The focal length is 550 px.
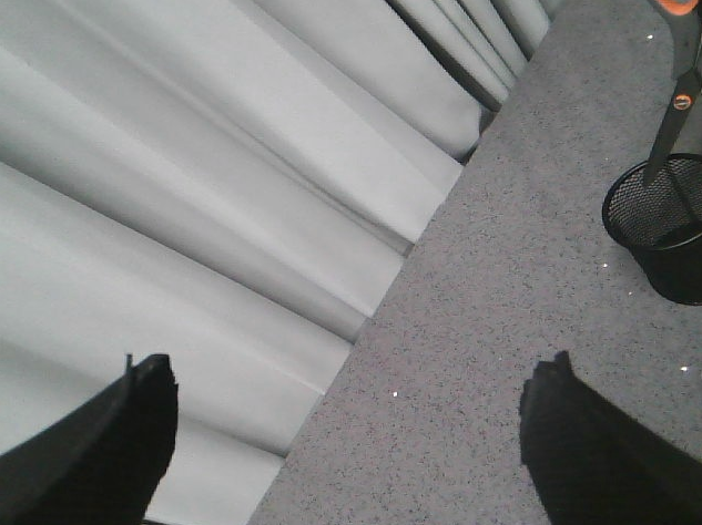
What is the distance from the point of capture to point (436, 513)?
0.508 m

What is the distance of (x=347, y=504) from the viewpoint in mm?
574

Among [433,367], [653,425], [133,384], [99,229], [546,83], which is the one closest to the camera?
[133,384]

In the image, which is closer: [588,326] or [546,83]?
[588,326]

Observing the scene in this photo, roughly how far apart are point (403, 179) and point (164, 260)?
0.980 feet

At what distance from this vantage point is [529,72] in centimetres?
74.0

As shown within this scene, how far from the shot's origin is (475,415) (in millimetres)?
531

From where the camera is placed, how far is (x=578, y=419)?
9.4cm

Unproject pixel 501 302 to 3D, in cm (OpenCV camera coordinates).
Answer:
(15.9, 4.2, 57.8)

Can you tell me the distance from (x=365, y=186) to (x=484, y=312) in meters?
0.201

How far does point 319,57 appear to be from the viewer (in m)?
0.562

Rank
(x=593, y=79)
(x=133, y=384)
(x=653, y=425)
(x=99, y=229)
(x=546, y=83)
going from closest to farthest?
(x=133, y=384), (x=653, y=425), (x=99, y=229), (x=593, y=79), (x=546, y=83)

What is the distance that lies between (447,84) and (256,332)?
41.2 cm

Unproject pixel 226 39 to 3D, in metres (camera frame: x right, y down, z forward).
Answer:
(-0.117, -0.211, 0.512)

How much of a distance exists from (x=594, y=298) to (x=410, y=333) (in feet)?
0.677

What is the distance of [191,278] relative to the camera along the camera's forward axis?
1.768 ft

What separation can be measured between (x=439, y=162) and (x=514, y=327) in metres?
0.246

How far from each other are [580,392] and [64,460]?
82 mm

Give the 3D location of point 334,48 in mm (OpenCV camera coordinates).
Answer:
(-19, -245, 617)

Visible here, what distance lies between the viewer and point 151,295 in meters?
0.510

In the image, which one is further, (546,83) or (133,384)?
(546,83)

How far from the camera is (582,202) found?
57.8cm

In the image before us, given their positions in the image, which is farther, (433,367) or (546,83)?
(546,83)
